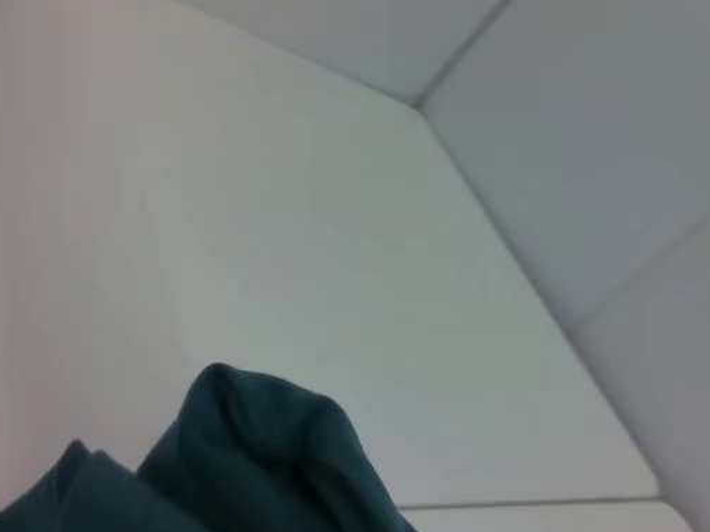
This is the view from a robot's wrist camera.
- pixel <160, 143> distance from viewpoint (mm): 677
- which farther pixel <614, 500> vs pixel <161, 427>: pixel <614, 500>
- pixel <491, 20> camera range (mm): 1072
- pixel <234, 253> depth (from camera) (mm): 634
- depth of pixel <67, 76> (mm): 662
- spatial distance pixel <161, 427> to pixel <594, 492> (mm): 419
